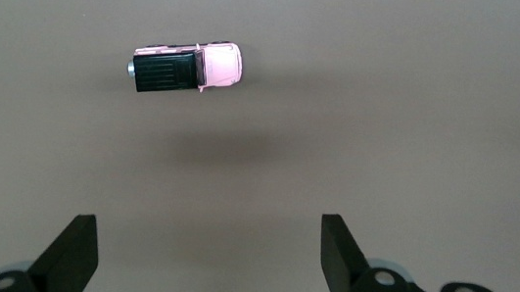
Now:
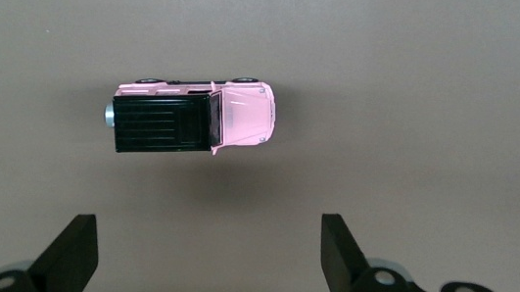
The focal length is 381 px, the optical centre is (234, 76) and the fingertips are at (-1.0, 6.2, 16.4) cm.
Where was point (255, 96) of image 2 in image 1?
[226, 52]
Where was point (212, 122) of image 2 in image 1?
[198, 70]
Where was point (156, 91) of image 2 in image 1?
[160, 52]
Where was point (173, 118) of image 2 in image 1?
[172, 68]
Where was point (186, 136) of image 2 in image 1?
[181, 79]
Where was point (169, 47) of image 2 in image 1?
[168, 23]
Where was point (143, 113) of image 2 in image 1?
[153, 65]
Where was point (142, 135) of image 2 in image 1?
[153, 80]
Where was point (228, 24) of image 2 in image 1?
[207, 4]
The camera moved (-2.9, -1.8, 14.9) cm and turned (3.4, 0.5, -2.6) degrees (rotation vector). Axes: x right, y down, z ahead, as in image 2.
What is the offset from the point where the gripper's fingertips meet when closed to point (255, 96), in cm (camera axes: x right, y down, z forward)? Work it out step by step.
Match in image 1: (226, 52)
Lens distortion: small
Without the rotation = (226, 52) rotated by (-3.4, -0.5, 2.6) degrees = (223, 74)
Disparity in x = 223 - 255 = -32 px
Pixels from centre = 223 - 234 = -11 px
Depth = (focal length * move right - pixels from centre * move ahead) / disparity = (381 * (-2.9) - (-11) * 14.9) / (-32) = (-1104.9 - (-163.9)) / (-32) = -941 / (-32) = 29.4 cm
Right of the camera = (x - centre x) * depth / focal length = (255 - 234) * 29.4 / 381 = 1.6 cm
Down from the camera = (y - centre y) * depth / focal length = (96 - 76) * 29.4 / 381 = 1.5 cm
From the fingertips = (right, down, depth) - fingertips = (1.6, 1.5, 29.4) - (-1.0, 6.2, 16.4) = (2.6, -4.7, 13.0) cm
Between the fingers? no
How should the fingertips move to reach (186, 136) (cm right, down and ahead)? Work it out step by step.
Match in image 1: (181, 79)
Lens distortion: small
Without the rotation = (181, 79) rotated by (-3.4, -0.5, 2.6) degrees = (177, 99)
Disparity in y = 99 - 136 = -37 px
Pixels from centre = 99 - 76 = 23 px
Depth = (focal length * move down - pixels from centre * move ahead) / disparity = (381 * (-1.8) - 23 * 14.9) / (-37) = (-685.8 - 342.7) / (-37) = -1028.5 / (-37) = 27.8 cm
Right of the camera = (x - centre x) * depth / focal length = (186 - 234) * 27.8 / 381 = -3.5 cm
Down from the camera = (y - centre y) * depth / focal length = (136 - 76) * 27.8 / 381 = 4.4 cm
From the fingertips = (right, down, depth) - fingertips = (-3.5, 4.4, 27.8) - (-1.0, 6.2, 16.4) = (-2.5, -1.8, 11.4) cm
Between the fingers? no
